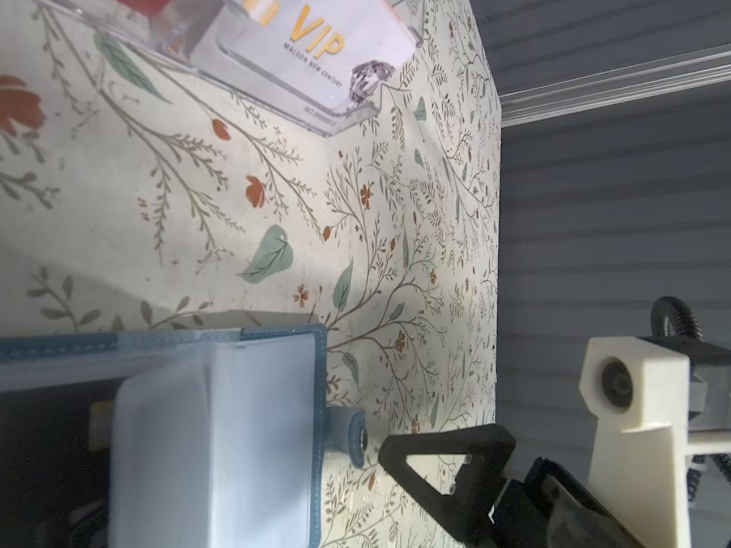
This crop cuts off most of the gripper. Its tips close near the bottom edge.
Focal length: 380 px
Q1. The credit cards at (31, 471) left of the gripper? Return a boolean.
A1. true

